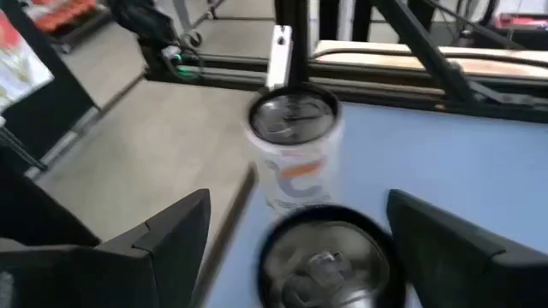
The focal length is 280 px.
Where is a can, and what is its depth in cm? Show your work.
Location: (294, 127)
Opposite edges: (254, 156), (341, 138)
Apparent size = √((341 − 254)² + (156 − 138)²) = 89 px
Physical size ≈ 5.2 cm
Depth = focal length × physical size / apparent size = 280 × 5.2 / 89 = 16.4 cm
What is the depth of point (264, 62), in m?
0.476
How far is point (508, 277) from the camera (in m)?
0.058
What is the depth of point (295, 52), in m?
0.378
